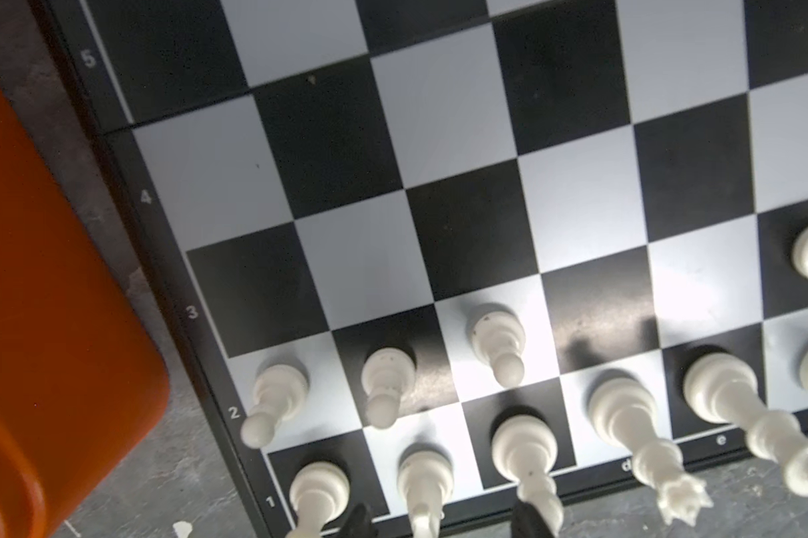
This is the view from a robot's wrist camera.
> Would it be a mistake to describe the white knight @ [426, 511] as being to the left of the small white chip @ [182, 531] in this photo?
Yes
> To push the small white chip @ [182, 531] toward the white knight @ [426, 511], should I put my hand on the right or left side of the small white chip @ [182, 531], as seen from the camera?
Left
